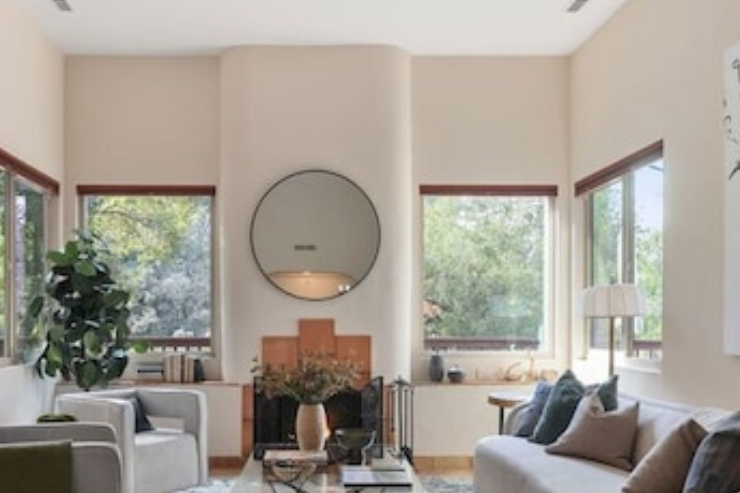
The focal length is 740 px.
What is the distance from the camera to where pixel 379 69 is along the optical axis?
6.11 m

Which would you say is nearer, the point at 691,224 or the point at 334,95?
the point at 691,224

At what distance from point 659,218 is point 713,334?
1.04m

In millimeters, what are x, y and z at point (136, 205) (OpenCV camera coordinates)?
(-1999, -345, 6236)

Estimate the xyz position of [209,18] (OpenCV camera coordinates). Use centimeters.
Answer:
(-117, -164, 544)

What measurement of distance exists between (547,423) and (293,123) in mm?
3063

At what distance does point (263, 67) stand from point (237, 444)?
3.03 metres

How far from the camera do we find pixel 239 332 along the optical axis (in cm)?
587

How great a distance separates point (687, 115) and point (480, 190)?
2.14m

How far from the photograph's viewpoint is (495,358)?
247 inches

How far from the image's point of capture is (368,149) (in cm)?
607

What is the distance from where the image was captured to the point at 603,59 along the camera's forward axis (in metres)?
5.77

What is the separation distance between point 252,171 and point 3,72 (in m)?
1.94

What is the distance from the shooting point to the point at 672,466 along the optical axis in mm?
3145

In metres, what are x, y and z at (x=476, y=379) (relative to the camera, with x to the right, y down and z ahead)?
(0.87, 1.12, 6.18)

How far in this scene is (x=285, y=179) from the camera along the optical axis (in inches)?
235

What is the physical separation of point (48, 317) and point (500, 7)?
4053mm

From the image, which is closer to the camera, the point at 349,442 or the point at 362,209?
the point at 349,442

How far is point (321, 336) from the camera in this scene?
5.89 metres

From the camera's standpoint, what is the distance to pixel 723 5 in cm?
414

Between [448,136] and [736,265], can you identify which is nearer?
[736,265]
